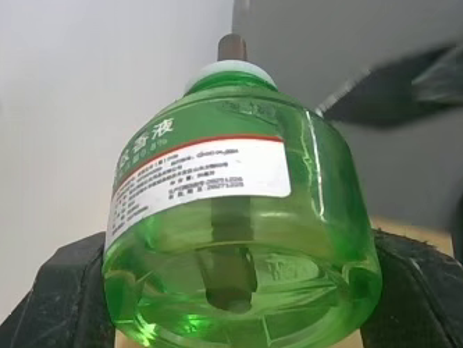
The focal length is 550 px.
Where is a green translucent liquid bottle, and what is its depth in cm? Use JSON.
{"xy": [191, 293], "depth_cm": 8.2}
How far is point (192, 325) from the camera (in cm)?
8.9
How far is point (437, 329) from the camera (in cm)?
6.5
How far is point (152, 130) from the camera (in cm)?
8.9
